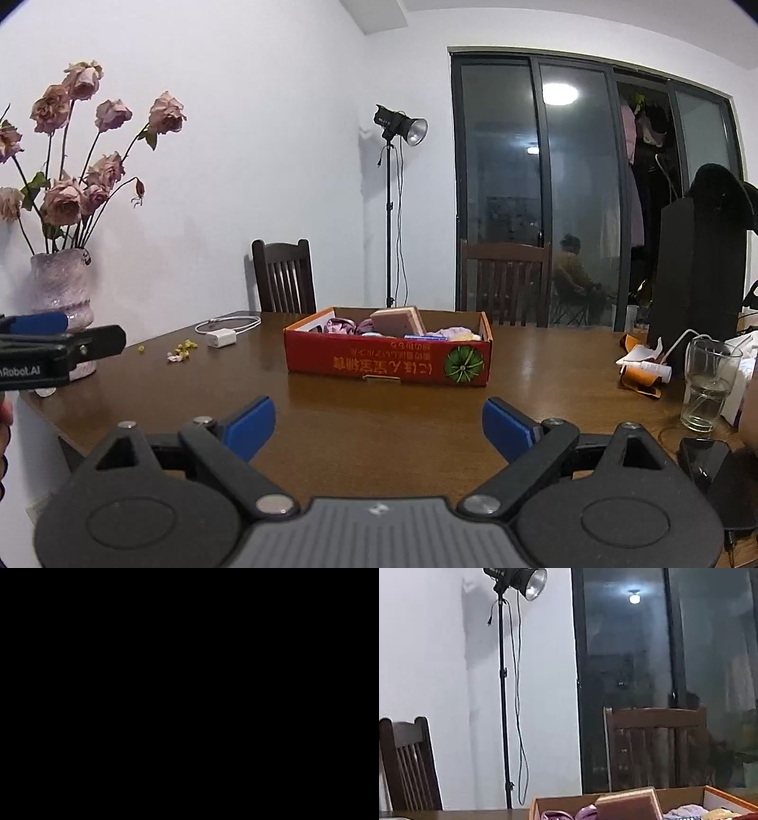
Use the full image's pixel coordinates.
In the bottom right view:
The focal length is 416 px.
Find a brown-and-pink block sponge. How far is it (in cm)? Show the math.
Position in the image: (630, 808)
Opposite edges: (596, 815), (659, 804)
Span in the image = √((659 − 596)² + (815 − 804)²) = 64 px
True span ≈ 10.7 cm
Depth = focal length × true span / span in the image = 416 × 10.7 / 64 = 69.5 cm
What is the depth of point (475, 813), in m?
0.941
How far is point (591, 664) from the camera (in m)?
2.379
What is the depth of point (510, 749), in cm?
224.8
